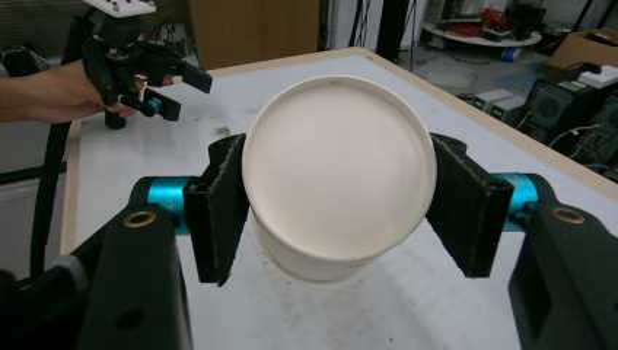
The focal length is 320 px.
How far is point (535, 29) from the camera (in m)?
2.857
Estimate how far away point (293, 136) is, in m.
0.097
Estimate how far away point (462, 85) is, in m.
2.206
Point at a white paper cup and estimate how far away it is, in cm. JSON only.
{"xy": [340, 156], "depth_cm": 9.6}
